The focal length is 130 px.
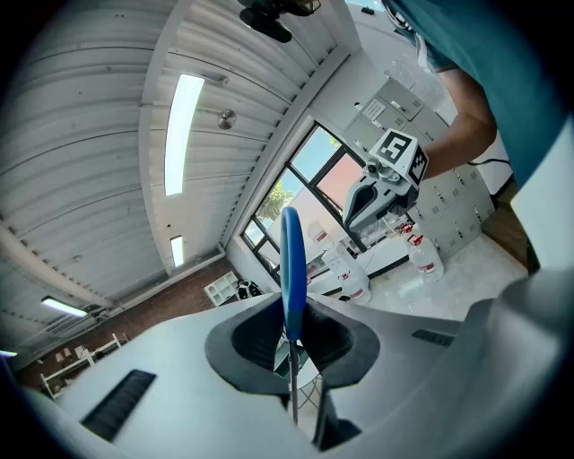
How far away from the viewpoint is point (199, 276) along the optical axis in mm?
4030

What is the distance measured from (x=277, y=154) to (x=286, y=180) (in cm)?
66.3

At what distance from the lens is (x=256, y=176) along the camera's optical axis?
2.78 meters

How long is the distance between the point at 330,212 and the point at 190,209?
2748 millimetres

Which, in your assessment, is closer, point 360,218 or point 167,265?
point 360,218

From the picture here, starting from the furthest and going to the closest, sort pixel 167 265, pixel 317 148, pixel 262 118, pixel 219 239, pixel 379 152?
pixel 219 239 > pixel 167 265 > pixel 317 148 > pixel 262 118 > pixel 379 152

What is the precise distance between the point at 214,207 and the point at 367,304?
11.486ft

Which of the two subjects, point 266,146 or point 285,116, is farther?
point 266,146

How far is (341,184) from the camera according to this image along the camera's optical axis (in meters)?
2.38

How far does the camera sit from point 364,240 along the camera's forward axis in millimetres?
2363

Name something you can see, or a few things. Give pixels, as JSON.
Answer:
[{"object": "scissors", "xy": [292, 261]}]

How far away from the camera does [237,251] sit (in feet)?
14.55

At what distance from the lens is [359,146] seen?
4.397 feet

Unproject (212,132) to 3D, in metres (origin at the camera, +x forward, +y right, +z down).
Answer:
(1.452, -0.986, -1.265)

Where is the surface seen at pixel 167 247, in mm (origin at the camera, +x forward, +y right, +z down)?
(2545, -2775, 485)

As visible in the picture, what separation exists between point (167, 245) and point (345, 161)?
4.11 metres

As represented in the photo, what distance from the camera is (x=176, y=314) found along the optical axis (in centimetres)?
293.3

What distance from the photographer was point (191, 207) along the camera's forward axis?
231.6 centimetres
